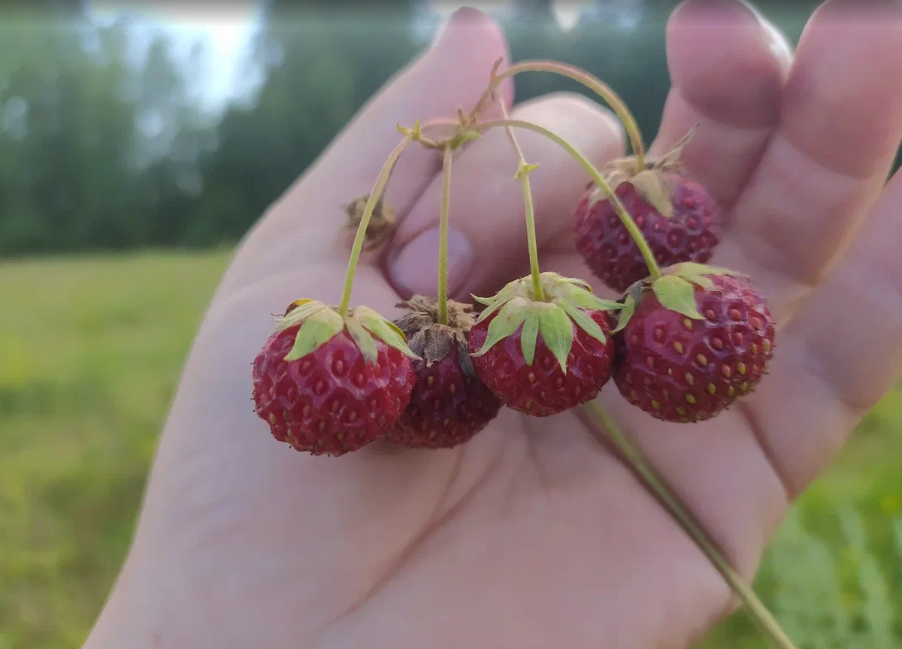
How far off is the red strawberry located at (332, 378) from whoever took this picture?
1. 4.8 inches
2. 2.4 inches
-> 1
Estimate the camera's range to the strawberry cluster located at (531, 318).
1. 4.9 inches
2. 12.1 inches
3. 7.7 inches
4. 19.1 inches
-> 1
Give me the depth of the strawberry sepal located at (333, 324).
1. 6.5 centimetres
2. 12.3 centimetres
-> 2
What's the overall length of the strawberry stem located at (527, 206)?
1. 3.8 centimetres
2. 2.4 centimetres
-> 2
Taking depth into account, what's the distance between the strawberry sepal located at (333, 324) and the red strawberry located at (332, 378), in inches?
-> 0.2 inches
